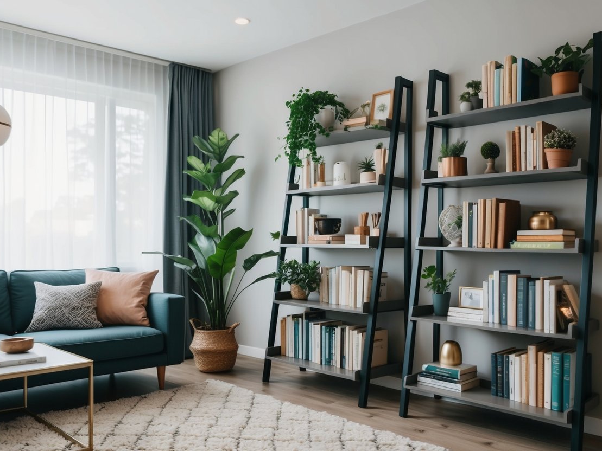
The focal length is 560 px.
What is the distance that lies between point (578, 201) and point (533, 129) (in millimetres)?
444

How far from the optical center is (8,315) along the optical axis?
140 inches

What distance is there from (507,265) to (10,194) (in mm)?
3396

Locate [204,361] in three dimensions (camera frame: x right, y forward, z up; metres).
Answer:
(-0.72, 4.12, -1.01)

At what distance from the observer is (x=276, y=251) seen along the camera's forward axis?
4425mm

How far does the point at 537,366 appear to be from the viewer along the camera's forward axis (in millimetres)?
2739

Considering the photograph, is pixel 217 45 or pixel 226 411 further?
pixel 217 45

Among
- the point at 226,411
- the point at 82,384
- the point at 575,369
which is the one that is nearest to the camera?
the point at 575,369

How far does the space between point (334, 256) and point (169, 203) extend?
1.60 metres

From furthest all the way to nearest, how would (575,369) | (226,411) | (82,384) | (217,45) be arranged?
(217,45), (82,384), (226,411), (575,369)

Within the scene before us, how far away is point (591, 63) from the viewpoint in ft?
9.39

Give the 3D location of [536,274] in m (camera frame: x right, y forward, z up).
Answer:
(1.29, 3.05, -0.27)

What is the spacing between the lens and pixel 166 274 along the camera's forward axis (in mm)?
4757

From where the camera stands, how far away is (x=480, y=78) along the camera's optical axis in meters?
3.30

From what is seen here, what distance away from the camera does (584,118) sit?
2.90m

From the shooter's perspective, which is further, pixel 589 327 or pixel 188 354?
pixel 188 354

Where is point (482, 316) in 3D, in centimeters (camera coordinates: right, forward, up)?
(96, 295, -48)

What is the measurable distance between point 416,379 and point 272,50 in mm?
2888

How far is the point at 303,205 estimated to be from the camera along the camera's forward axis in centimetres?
430

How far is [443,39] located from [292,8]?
103cm

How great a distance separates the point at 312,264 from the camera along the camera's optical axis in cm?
388

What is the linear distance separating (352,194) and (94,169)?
2.07 meters
